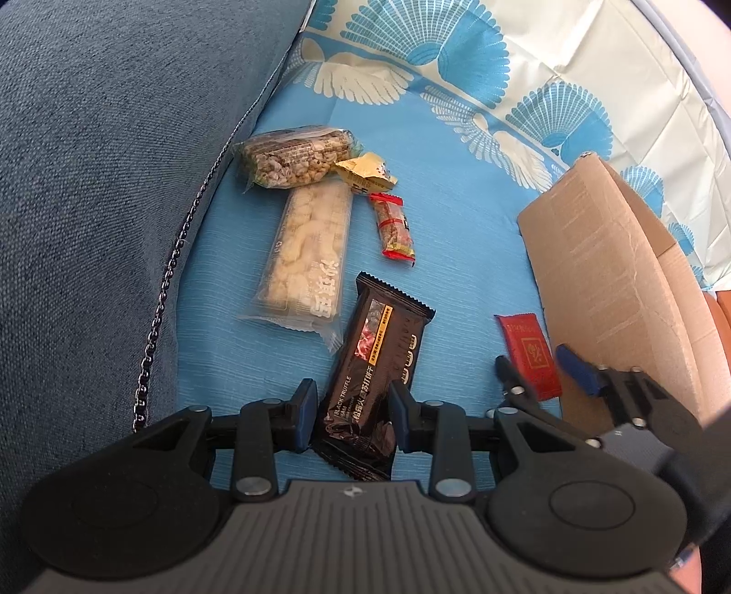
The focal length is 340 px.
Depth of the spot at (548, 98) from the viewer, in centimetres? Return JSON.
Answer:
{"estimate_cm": 43.0}
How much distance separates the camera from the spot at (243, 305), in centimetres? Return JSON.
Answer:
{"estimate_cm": 18.9}
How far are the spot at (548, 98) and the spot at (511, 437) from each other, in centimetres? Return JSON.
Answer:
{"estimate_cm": 60.1}
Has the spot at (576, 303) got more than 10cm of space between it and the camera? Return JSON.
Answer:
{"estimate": true}
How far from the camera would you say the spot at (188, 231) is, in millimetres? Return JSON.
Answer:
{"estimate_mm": 166}
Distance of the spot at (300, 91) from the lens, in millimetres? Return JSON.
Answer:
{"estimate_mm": 327}
